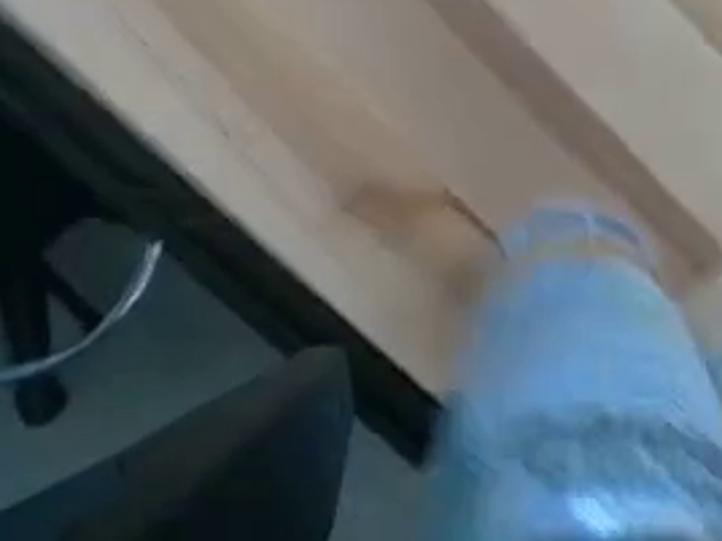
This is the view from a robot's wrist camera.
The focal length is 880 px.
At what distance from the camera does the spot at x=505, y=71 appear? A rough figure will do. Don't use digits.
twenty-four centimetres

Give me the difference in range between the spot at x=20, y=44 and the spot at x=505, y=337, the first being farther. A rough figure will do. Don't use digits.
seven centimetres

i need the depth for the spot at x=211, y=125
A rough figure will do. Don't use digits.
twenty-six centimetres

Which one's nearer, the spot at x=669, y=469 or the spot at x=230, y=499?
the spot at x=230, y=499

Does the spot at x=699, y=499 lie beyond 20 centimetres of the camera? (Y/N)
N

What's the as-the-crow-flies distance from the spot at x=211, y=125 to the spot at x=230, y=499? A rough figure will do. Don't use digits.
nineteen centimetres

